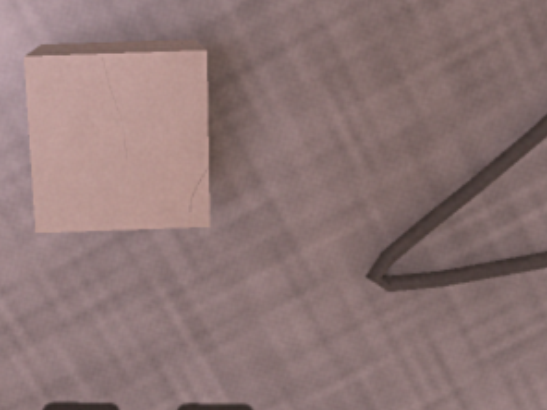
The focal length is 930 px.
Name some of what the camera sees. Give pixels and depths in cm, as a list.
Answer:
- block (119, 135): 22.6 cm

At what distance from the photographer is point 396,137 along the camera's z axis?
11.11 inches

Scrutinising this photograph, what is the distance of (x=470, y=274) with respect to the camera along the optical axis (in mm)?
291

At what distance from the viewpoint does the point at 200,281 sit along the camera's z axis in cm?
28.4

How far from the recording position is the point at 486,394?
307mm

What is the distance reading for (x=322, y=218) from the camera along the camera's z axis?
0.934ft

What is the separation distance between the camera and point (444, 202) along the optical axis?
0.937ft
